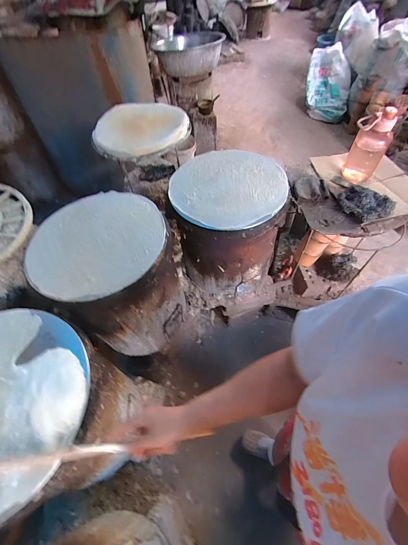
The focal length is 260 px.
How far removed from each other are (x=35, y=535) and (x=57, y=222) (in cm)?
113.3

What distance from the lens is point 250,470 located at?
111.5cm

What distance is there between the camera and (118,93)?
1772 mm

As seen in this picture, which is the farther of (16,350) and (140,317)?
(140,317)

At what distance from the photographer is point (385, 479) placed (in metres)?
0.198

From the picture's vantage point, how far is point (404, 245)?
168.5 cm

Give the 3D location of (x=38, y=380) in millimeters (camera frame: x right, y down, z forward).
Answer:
(-311, 204, 494)

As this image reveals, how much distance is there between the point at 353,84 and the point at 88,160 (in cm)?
227.3

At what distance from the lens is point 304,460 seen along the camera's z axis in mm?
291

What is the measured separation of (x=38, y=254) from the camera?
2.258 feet

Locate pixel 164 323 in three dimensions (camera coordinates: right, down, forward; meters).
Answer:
(-0.136, 0.179, 0.914)

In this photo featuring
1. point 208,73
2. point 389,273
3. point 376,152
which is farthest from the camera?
point 208,73

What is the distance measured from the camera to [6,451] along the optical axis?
1.455 ft

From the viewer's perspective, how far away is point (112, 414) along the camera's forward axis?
24.49 inches

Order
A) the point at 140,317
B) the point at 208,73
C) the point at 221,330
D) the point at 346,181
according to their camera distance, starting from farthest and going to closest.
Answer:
1. the point at 208,73
2. the point at 221,330
3. the point at 346,181
4. the point at 140,317

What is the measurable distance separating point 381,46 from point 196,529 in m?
3.114

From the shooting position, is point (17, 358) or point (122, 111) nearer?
point (17, 358)

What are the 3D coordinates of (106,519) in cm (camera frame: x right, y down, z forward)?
(-25.2, 63.9, 68.1)

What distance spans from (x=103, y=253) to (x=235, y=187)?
446mm

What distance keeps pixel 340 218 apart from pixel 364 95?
187.2 cm

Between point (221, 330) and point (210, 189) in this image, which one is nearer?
point (210, 189)

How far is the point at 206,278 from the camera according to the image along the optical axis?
1.006 m

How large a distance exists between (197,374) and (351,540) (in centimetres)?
118.4
